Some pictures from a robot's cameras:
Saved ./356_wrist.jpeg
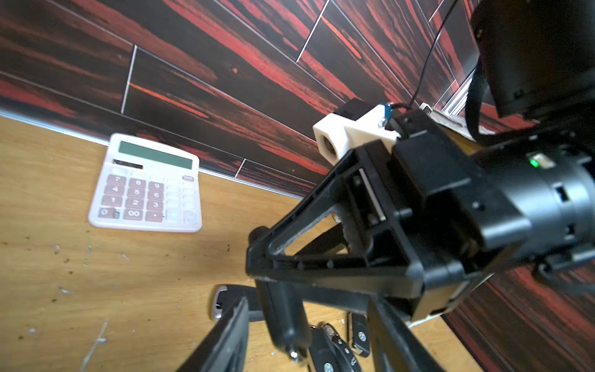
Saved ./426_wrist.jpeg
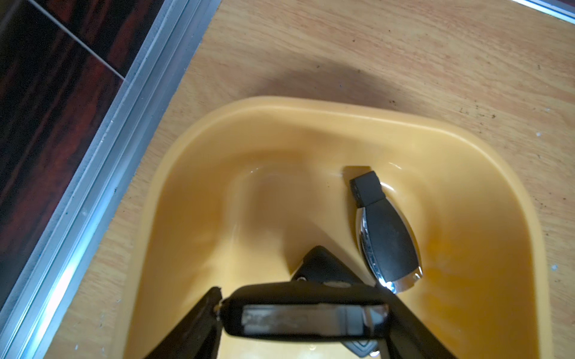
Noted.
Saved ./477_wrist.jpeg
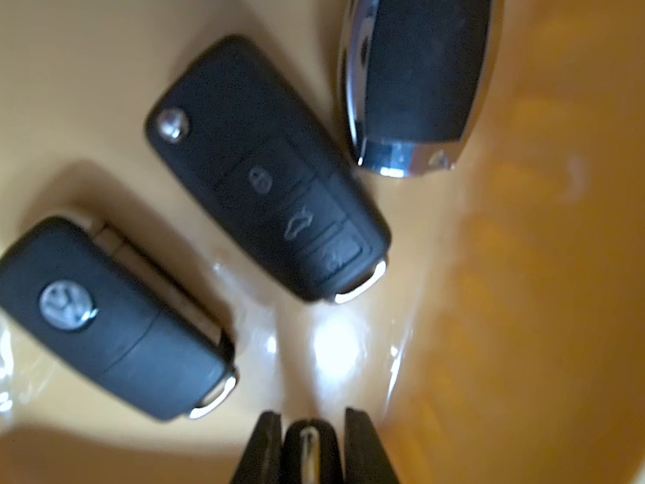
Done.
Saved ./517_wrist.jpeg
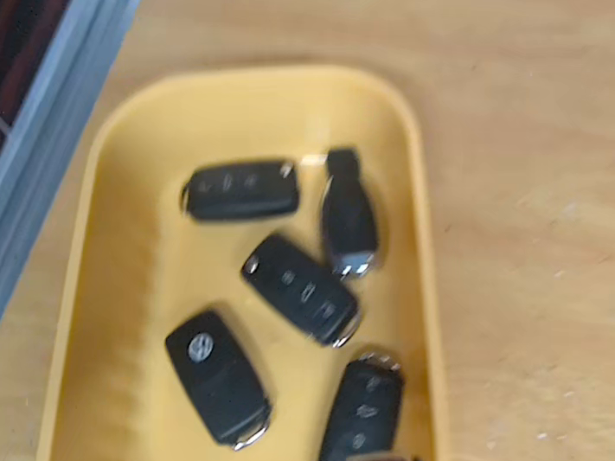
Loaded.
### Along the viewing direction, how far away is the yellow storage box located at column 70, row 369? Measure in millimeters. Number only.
274

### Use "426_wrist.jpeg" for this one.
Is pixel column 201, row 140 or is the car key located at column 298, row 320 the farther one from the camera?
pixel column 201, row 140

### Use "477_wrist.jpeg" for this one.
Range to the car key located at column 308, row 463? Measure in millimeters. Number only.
78

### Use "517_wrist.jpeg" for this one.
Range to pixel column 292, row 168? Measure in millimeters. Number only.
352

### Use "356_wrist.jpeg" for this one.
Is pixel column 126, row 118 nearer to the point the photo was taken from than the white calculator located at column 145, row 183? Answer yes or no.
no

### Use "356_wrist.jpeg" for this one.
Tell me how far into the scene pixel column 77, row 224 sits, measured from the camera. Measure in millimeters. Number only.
227

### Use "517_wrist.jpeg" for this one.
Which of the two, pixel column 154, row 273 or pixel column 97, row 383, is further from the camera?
pixel column 154, row 273

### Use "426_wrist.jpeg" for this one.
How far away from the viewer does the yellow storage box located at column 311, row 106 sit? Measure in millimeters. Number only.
98

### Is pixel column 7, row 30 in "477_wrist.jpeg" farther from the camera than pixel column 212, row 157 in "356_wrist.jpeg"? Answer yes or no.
no

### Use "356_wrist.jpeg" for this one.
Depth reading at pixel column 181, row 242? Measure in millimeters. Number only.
281

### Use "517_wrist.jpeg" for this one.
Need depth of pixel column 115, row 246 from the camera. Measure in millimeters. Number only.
314

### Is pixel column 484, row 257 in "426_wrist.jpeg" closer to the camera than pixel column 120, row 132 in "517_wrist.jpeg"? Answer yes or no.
yes

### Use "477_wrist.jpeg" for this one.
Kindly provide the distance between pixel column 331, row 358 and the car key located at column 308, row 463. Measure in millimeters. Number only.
53

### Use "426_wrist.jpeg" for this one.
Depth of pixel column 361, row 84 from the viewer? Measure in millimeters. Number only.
168

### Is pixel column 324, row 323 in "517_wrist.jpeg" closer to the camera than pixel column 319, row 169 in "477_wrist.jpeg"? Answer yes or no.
no

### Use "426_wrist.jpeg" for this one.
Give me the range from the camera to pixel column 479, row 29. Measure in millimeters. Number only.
183

